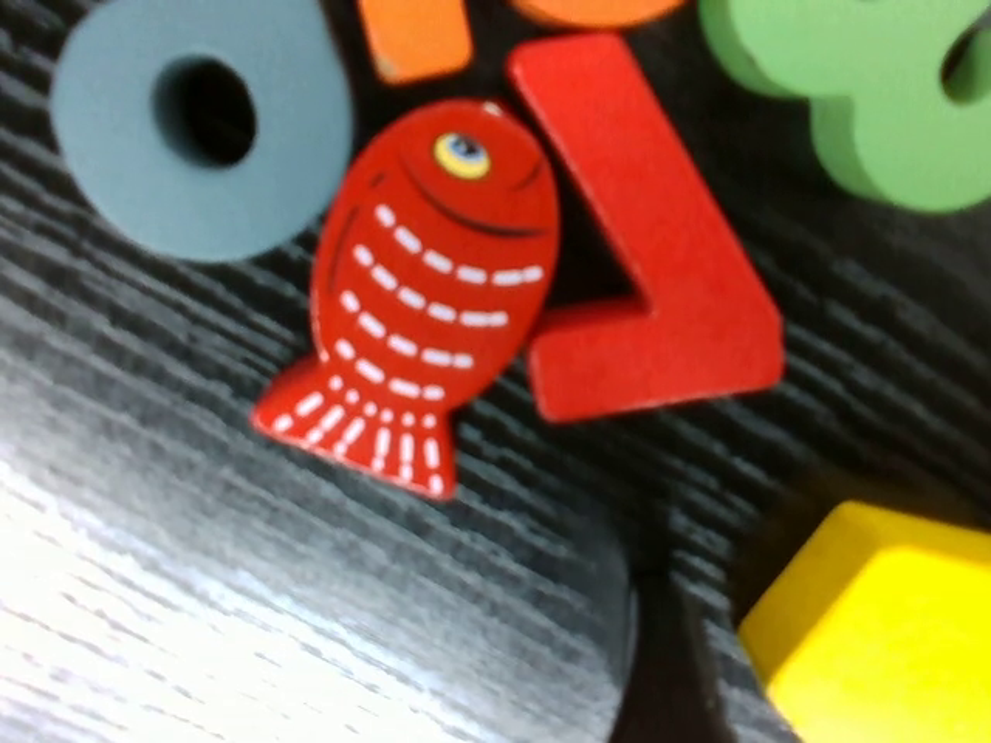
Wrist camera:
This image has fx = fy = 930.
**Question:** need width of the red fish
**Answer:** Somewhere near 2.3 centimeters.

